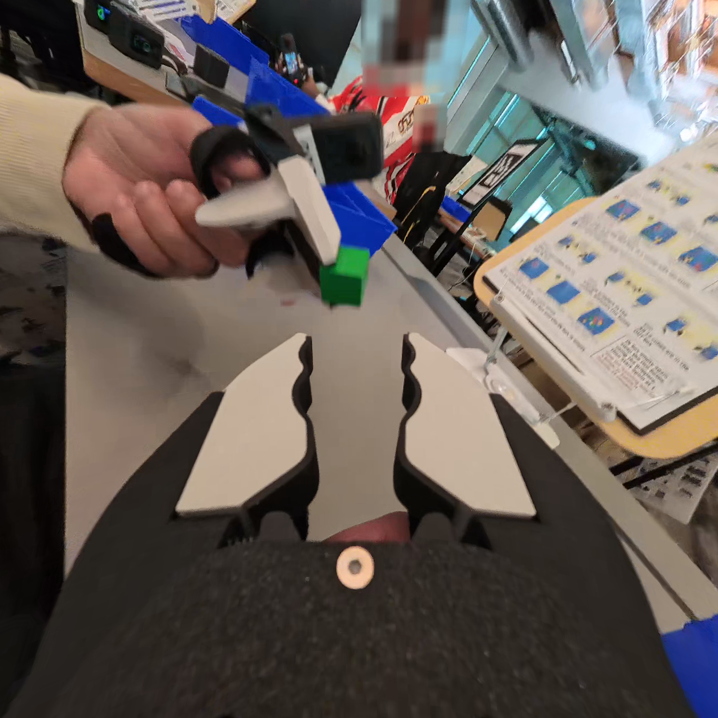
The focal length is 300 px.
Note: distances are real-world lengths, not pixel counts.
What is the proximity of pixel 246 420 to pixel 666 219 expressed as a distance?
59.8 cm

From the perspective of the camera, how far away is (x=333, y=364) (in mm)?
352

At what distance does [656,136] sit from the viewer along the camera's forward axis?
3.805 meters

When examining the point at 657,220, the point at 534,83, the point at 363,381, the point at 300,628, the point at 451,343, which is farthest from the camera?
the point at 534,83

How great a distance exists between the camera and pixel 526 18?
14.664 feet

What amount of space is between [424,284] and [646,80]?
5.111 meters

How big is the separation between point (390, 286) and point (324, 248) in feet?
1.667

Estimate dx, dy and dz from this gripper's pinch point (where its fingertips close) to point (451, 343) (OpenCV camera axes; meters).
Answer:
(0.184, -0.022, 0.453)

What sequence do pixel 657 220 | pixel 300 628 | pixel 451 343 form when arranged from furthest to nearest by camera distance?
pixel 451 343 → pixel 657 220 → pixel 300 628

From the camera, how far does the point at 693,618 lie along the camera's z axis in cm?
39.3

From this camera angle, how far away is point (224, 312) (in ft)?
1.030

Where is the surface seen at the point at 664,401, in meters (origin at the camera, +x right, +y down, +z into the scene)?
(0.354, 0.050, 0.349)

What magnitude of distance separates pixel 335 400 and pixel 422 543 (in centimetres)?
26.3

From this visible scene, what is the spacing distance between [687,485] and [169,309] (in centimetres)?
256.9

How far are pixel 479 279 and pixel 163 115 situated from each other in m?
0.436

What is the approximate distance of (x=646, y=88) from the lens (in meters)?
3.548

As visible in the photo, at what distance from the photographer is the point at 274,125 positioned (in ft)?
0.497

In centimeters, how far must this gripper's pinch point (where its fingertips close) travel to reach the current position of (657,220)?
52.9

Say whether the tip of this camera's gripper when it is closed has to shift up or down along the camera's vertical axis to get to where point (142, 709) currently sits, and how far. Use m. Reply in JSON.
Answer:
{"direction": "down", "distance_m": 0.052}

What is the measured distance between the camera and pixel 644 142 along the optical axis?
3.888m

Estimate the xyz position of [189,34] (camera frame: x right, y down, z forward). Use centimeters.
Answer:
(-64.4, -123.3, 114.5)

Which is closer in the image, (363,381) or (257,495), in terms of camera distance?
(257,495)

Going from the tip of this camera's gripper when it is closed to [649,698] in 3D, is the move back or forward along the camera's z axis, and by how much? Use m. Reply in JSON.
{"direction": "back", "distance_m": 0.103}

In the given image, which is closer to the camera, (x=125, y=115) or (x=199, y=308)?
(x=125, y=115)

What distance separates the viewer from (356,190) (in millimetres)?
591

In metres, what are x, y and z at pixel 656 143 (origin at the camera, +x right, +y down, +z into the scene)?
(3.771, -2.736, 3.823)

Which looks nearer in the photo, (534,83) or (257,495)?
(257,495)
